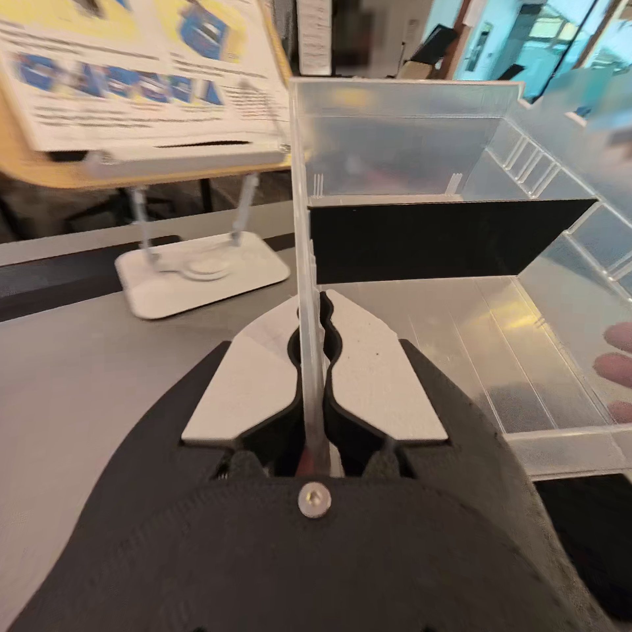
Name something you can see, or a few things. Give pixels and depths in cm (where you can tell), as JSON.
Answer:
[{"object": "clear plastic bin", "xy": [393, 150]}, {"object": "document stand", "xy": [191, 161], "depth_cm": 27.0}, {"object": "black divider", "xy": [444, 239], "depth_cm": 19.7}, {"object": "grey table", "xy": [68, 376], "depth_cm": 26.9}]

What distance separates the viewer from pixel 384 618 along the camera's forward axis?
0.121ft

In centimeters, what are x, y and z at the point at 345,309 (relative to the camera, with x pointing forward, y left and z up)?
(11.0, -1.2, 0.3)

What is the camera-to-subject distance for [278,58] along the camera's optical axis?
0.360 m

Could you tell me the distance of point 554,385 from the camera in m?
0.185

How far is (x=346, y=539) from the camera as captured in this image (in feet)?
0.145

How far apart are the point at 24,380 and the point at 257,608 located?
1.168ft

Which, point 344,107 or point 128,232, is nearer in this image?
point 344,107

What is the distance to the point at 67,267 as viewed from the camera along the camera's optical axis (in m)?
0.381

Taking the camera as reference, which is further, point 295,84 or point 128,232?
point 128,232

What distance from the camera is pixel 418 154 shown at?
10.86 inches

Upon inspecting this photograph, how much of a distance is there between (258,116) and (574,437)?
0.401m

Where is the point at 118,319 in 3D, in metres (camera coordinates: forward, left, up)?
(0.329, 0.245, -0.004)

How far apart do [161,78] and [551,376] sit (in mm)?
444

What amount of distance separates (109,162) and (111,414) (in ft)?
0.746

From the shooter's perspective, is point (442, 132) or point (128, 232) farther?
point (128, 232)

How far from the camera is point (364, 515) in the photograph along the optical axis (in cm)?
4.7

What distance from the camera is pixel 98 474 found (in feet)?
0.709
